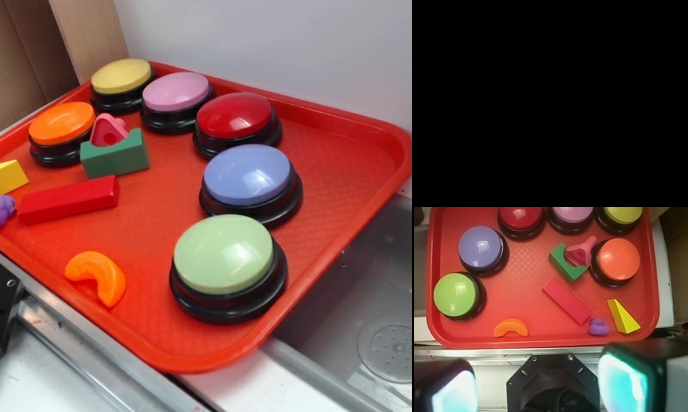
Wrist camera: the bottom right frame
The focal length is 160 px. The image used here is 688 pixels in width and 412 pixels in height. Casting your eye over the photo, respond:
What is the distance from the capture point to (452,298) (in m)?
0.247

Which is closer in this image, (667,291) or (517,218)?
(517,218)

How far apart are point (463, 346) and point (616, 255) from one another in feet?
0.981

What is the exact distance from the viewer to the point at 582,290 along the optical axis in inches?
11.75

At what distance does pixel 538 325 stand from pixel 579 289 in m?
0.099

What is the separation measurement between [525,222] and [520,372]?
0.814ft

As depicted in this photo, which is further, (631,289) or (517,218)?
(631,289)

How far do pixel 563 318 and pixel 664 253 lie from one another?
24.2cm

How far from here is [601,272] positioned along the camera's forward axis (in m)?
0.277

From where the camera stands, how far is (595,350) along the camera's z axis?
0.961ft

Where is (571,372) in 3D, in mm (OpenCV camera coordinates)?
(35, 105, 272)

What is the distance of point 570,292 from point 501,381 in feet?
0.648

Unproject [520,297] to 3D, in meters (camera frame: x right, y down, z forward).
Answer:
(-0.054, -0.021, 0.290)

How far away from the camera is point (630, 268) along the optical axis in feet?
0.894

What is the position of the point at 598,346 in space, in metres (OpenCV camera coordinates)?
(0.084, 0.065, 0.294)

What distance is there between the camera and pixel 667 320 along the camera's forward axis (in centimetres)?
31.4

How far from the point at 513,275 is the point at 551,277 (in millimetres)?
67

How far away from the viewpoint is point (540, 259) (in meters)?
0.296

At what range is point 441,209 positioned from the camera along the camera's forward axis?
0.277 meters

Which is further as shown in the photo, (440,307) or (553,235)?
(553,235)

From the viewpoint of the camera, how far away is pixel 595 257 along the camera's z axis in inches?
10.93
